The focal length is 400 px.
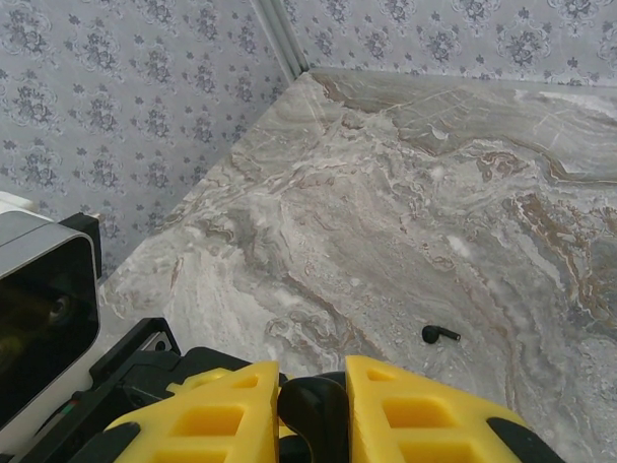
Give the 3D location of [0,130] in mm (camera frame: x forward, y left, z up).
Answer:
(498, 393, 129)

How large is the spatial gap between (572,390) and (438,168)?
10.83 inches

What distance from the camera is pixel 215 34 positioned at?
673 mm

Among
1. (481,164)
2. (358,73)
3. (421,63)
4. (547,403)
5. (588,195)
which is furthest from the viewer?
(358,73)

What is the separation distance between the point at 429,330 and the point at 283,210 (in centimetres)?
26.3

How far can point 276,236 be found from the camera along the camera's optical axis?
0.522 metres

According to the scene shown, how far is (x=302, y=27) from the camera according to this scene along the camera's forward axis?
0.731m

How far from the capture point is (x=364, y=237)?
466 mm

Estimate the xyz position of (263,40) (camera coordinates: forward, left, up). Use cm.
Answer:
(74.5, 8.6, 36.3)

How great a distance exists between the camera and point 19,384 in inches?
3.97

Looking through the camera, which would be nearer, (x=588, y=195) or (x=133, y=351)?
(x=133, y=351)

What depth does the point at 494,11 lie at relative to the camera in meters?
0.497

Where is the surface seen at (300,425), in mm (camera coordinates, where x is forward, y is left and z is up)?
(83, 2, -41)

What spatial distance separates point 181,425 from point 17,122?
59.3 cm

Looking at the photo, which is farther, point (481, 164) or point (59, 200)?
point (59, 200)

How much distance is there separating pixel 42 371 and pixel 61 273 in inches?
1.11

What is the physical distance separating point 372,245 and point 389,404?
38.9 centimetres

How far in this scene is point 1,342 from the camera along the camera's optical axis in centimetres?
9.3

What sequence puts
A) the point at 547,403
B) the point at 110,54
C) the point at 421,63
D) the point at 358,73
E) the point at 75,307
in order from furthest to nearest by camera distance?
1. the point at 358,73
2. the point at 421,63
3. the point at 110,54
4. the point at 547,403
5. the point at 75,307

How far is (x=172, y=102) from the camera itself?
65.2cm

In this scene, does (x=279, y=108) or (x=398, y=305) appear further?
(x=279, y=108)

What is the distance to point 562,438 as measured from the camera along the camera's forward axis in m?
0.286

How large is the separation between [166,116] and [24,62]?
0.203 m
